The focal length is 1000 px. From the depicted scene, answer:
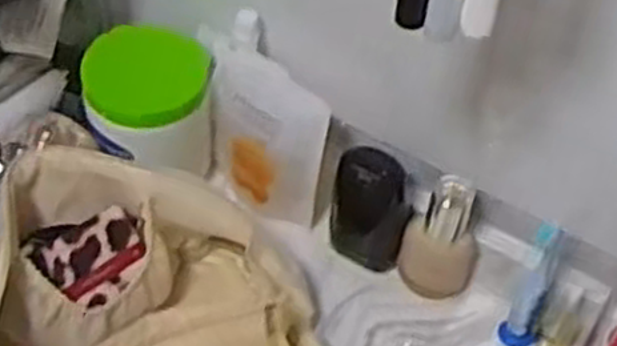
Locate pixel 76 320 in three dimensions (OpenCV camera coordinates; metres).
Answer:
(-0.151, 0.097, 0.644)

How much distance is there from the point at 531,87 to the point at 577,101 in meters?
0.028

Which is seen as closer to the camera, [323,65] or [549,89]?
[549,89]

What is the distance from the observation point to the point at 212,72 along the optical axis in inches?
27.48

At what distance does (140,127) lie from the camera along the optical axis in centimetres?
69.0

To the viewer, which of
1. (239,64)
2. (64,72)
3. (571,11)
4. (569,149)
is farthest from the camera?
(64,72)

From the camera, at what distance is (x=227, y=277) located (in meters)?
0.726

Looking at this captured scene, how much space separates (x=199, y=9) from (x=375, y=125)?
148 millimetres

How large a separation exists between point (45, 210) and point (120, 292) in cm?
7.6

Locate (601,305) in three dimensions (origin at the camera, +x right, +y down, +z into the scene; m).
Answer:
(0.185, 0.084, 0.680)

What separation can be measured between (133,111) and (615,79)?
1.027 ft

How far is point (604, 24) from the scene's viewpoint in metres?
0.546

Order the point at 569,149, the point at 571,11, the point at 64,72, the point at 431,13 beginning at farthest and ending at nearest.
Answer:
1. the point at 64,72
2. the point at 569,149
3. the point at 571,11
4. the point at 431,13

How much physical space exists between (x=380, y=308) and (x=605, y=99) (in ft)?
0.746

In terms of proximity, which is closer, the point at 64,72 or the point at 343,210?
the point at 343,210

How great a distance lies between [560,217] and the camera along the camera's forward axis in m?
0.650

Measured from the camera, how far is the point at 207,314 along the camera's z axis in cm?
64.3

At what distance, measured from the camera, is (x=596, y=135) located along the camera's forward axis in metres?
0.590

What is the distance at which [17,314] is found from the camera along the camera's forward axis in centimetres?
66.5

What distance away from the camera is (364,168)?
2.160 feet

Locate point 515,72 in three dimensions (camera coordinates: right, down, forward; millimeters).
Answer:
(118, -59, 600)

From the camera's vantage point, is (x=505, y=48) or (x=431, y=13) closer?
(x=431, y=13)
